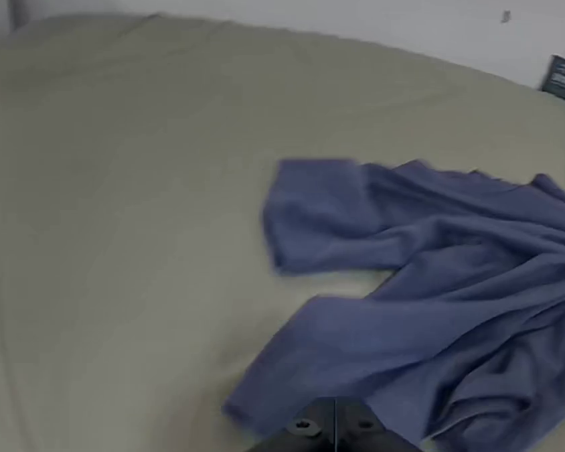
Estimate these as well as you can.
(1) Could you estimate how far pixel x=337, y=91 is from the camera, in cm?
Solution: About 59.6 cm
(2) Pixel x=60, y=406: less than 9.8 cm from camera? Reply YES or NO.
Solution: NO
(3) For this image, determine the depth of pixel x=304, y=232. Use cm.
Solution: About 35.3 cm
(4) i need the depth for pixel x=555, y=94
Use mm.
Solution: About 1056 mm
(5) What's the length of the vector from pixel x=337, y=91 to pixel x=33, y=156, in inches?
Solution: About 18.1 in
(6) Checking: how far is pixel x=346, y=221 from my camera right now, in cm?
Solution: About 36.2 cm
